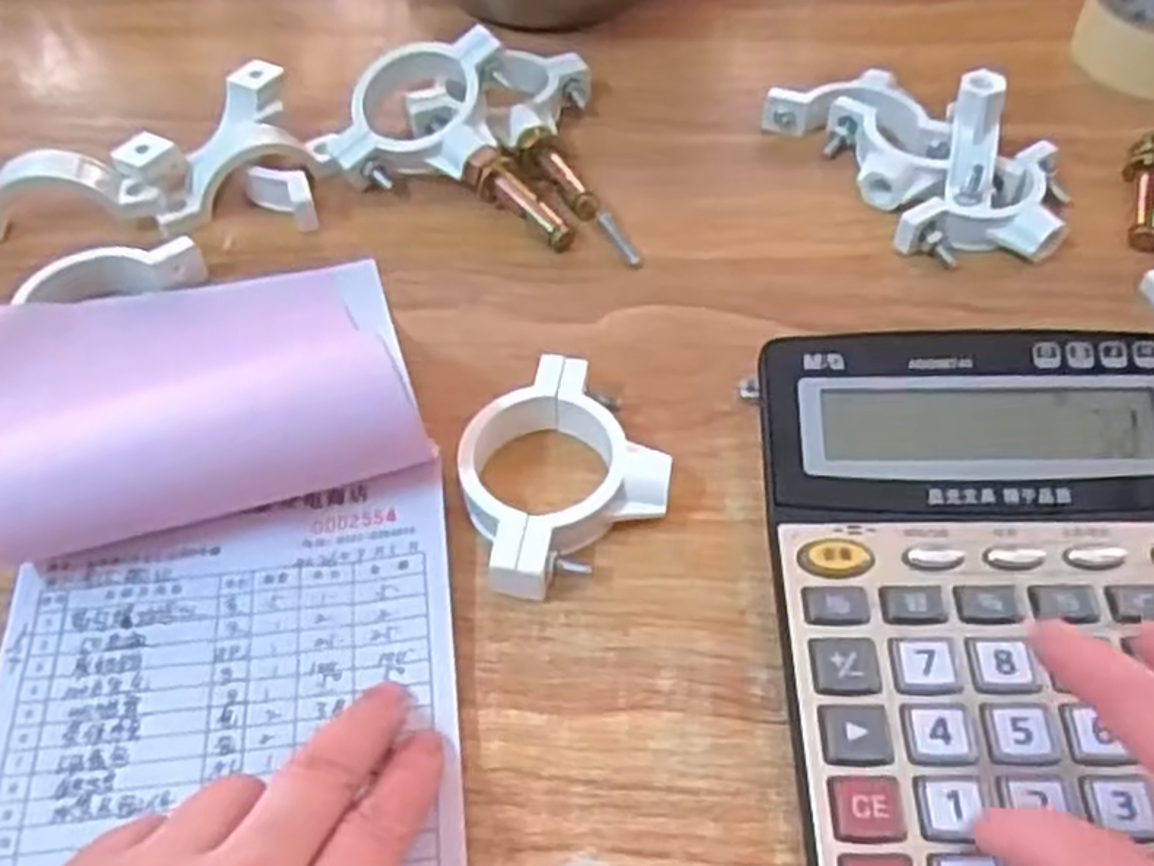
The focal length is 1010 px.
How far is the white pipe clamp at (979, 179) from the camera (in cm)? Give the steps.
Edges: (979, 68), (979, 252)
Real span ≈ 7.5 cm
Span in pixels = 252 − 68 = 184 px
Distance = focal length × real span ÷ span in pixels = 1010 × 7.5 ÷ 184 = 41.2 cm
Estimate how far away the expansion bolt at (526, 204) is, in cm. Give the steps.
Edges: (468, 161), (573, 237)
Real span ≈ 5.5 cm
Span in pixels = √((573 − 468)² + (237 − 161)²) = 130 px
Distance = focal length × real span ÷ span in pixels = 1010 × 5.5 ÷ 130 = 42.7 cm
